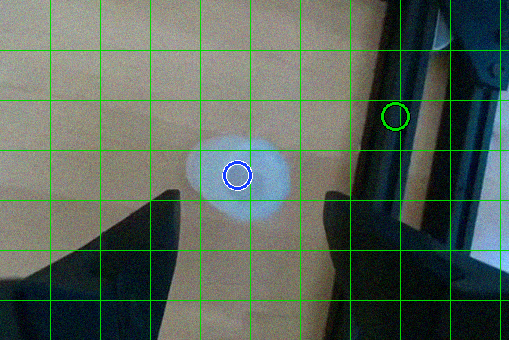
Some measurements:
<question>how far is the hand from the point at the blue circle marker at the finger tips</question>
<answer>around 26 mm</answer>
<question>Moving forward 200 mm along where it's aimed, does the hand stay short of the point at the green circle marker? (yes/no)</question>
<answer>no</answer>
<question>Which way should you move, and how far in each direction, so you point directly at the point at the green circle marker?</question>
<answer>91 mm right, 2 mm up</answer>
